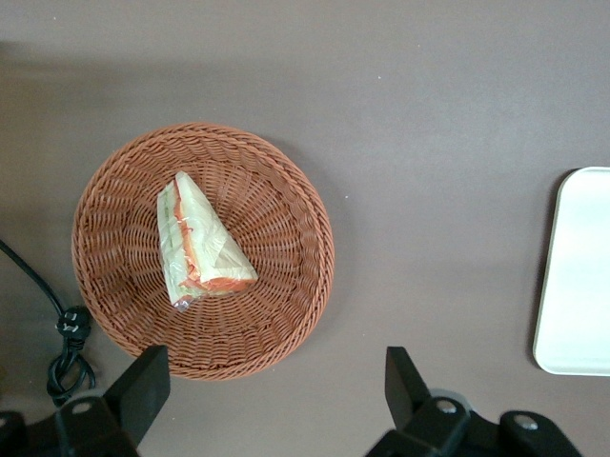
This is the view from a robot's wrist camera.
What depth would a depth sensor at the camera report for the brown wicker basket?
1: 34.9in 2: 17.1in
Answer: 2
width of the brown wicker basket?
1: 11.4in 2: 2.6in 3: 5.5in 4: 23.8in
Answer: 1
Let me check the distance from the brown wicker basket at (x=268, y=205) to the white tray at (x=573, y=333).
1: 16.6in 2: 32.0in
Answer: 1
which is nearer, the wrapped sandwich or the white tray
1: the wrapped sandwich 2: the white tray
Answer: 1
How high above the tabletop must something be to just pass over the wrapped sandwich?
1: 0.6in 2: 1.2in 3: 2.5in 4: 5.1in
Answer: 4
